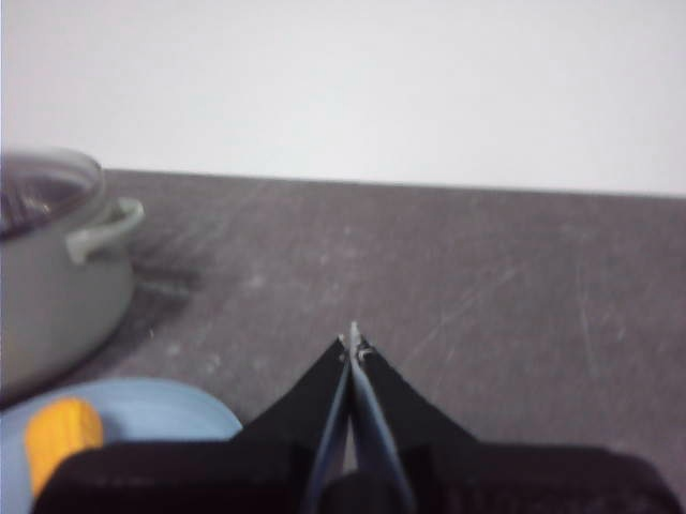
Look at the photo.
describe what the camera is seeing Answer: A gripper is over a dark, scuffed tabletop, with a grey pot and a blue plate holding a yellow-orange item on the left, and a plain white background behind.
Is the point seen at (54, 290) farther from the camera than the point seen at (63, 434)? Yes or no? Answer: Yes
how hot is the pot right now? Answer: Can't tell its temperature from a photo.
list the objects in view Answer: pot, blue plate, yellow-orange item, dark tabletop, gripper
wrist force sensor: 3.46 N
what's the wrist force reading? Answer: 3.46 N
